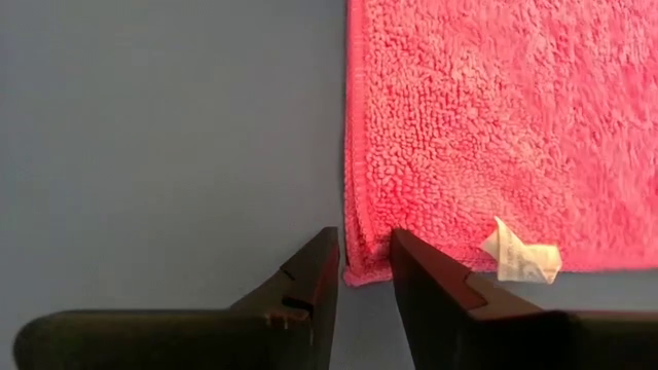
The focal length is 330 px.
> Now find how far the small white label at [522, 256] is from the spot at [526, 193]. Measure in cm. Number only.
2.4
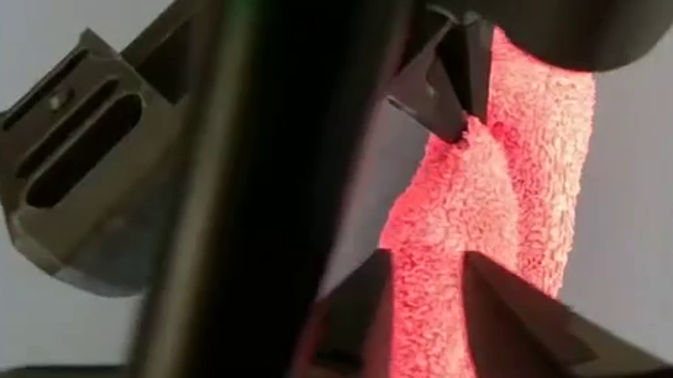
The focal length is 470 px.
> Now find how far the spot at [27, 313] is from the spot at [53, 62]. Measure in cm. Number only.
12.2
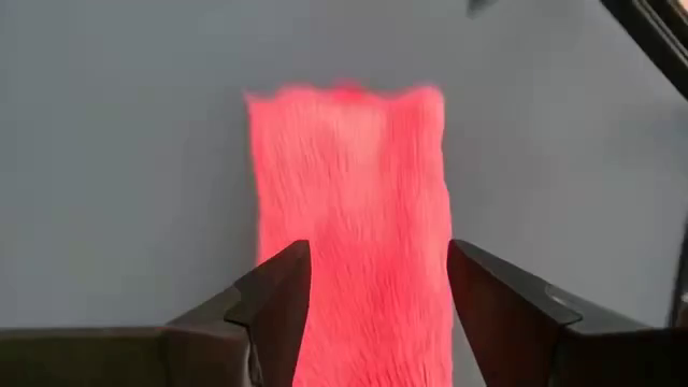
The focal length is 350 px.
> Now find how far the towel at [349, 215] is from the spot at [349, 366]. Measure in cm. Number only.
6.4
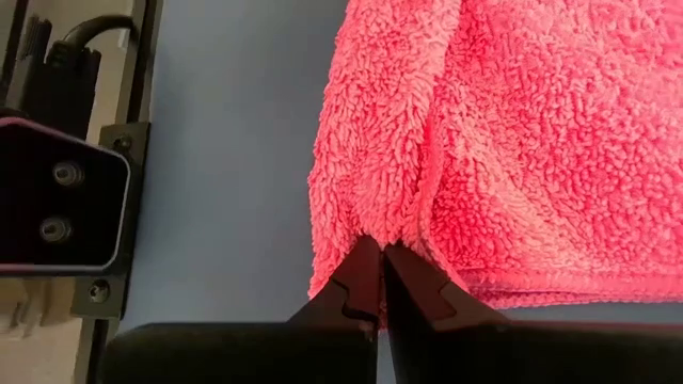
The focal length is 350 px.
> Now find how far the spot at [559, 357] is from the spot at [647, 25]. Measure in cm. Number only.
13.4
